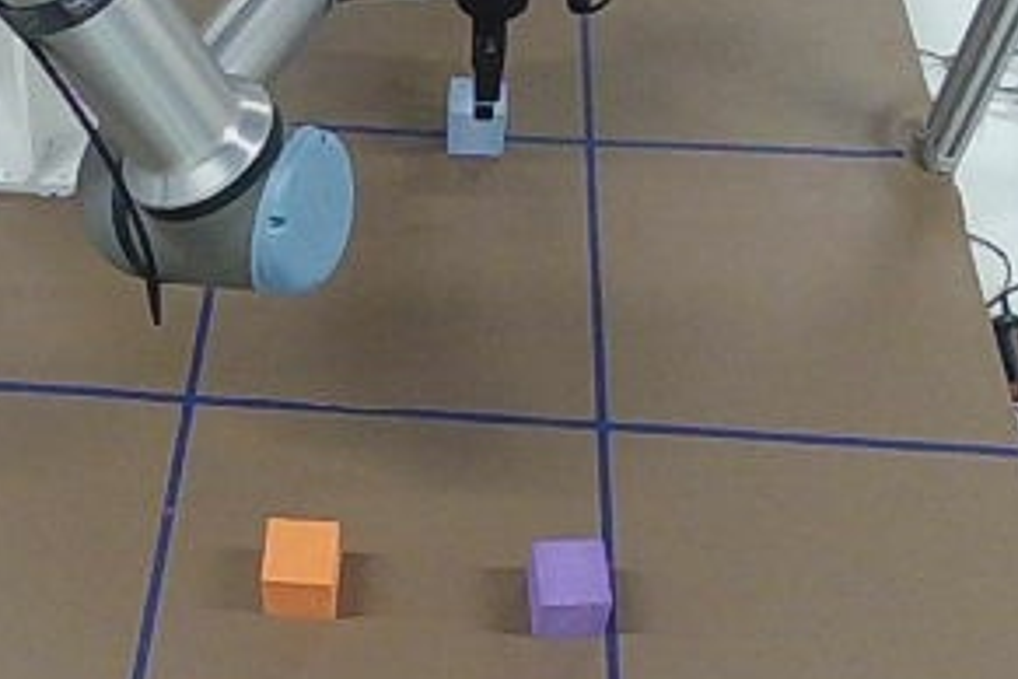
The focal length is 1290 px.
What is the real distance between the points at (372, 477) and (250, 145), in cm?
42.5
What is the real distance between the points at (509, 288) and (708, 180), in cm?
28.1
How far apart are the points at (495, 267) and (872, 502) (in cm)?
43.7
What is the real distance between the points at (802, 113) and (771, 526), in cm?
57.6
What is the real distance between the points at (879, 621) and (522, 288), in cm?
47.2
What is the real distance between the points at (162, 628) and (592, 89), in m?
0.826
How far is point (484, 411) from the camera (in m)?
1.243
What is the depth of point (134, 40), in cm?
76.3
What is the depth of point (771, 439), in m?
1.225
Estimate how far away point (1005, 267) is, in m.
1.486
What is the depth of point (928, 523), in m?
1.171
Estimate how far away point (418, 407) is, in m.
1.241
